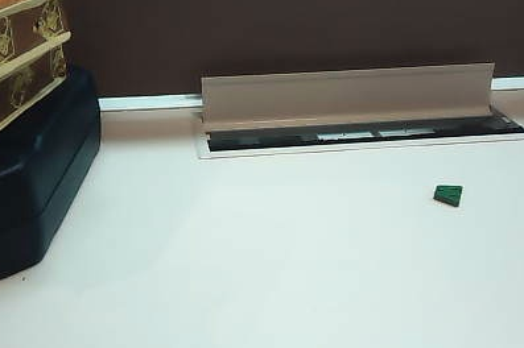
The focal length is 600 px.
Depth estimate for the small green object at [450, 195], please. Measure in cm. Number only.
56.6

